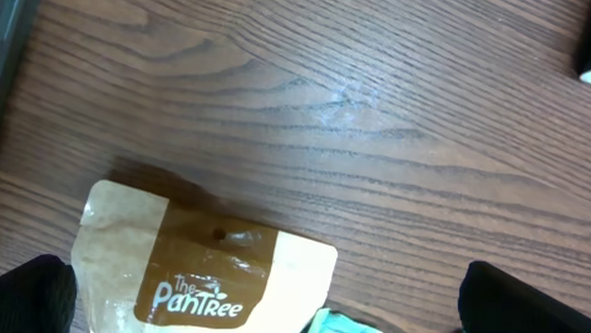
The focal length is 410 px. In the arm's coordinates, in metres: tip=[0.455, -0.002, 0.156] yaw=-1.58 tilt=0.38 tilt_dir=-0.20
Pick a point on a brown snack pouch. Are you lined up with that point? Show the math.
Brown snack pouch: pixel (203, 283)
Spot straight below the gripper: (240, 168)
Error right in the image ≈ -0.021 m
Error up in the image ≈ -0.060 m
Image right, in the arm's axes = (cos(yaw), sin(yaw)) = (cos(-1.58), sin(-1.58)) = (-0.009, -1.000)
Image up, in the arm's axes = (-sin(yaw), cos(yaw)) = (1.000, -0.009)
Move = error right * image right + error up * image up = -0.021 * (-0.009, -1.000) + (-0.060) * (1.000, -0.009) = (-0.060, 0.022) m
New position = tip + move = (0.455, -0.002) + (-0.060, 0.022) = (0.395, 0.020) m
Length of the move = sqrt((-0.060)^2 + 0.022^2) = 0.064 m
Lined up (within 0.02 m)? 0.064 >= 0.02, so no
